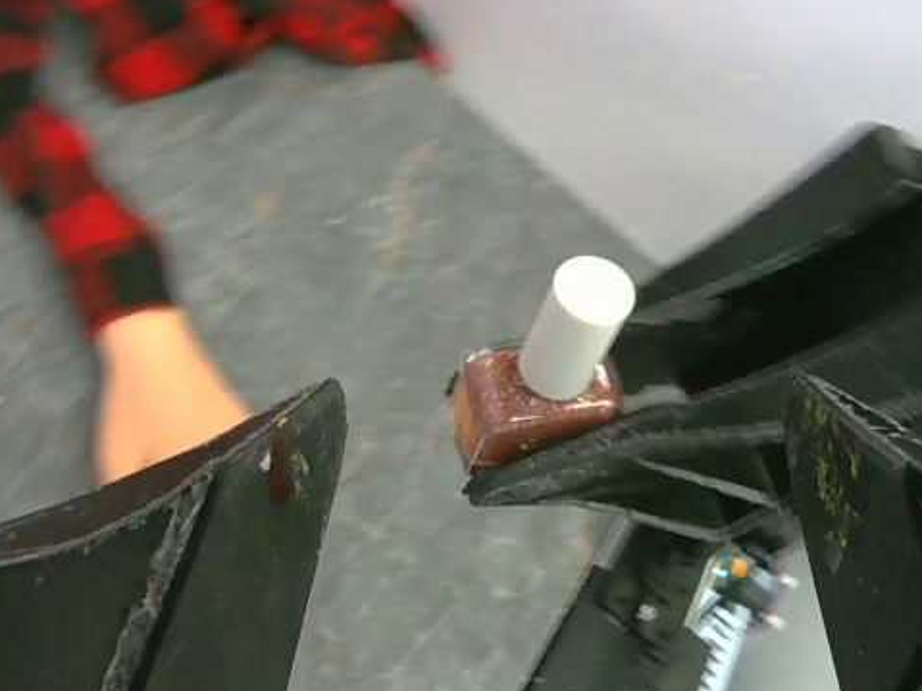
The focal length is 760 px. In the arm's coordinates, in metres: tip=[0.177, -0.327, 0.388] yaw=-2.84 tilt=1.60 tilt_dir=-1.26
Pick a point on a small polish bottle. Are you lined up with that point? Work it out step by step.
Small polish bottle: at (543, 391)
Going straight down, the gripper lands at: (507, 460)
Offset right in the picture ≈ 0.001 m
Offset up in the picture ≈ 0.009 m
Picture right, in the arm's axes = (cos(yaw), sin(yaw)) = (cos(-2.84), sin(-2.84)) = (-0.955, -0.297)
Picture up, in the arm's axes = (-sin(yaw), cos(yaw)) = (0.297, -0.955)
Move = offset right × picture right + offset up × picture up = 0.001 × (-0.955, -0.297) + 0.009 × (0.297, -0.955) = (0.002, -0.009) m
Target = tip + move = (0.177, -0.327) + (0.002, -0.009) = (0.179, -0.336) m
Distance to move = √(0.002² + (-0.009)²) = 0.009 m
Lined up (within 0.02 m)? 0.009 < 0.02, so yes
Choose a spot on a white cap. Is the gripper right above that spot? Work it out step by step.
White cap: at (589, 301)
Going straight down, the gripper lands at: (507, 460)
Offset right in the picture ≈ -0.005 m (as if seen from straight overhead; perspective puts the point's pixel right of the landing spot)
Offset up in the picture ≈ 0.009 m
Picture right, in the arm's axes = (cos(yaw), sin(yaw)) = (cos(-2.84), sin(-2.84)) = (-0.955, -0.297)
Picture up, in the arm's axes = (-sin(yaw), cos(yaw)) = (0.297, -0.955)
Move = offset right × picture right + offset up × picture up = -0.005 × (-0.955, -0.297) + 0.009 × (0.297, -0.955) = (0.007, -0.007) m
Target = tip + move = (0.177, -0.327) + (0.007, -0.007) = (0.184, -0.334) m
Distance to move = √(0.007² + (-0.007)²) = 0.010 m
Lined up (within 0.02 m)? 0.010 < 0.02, so yes
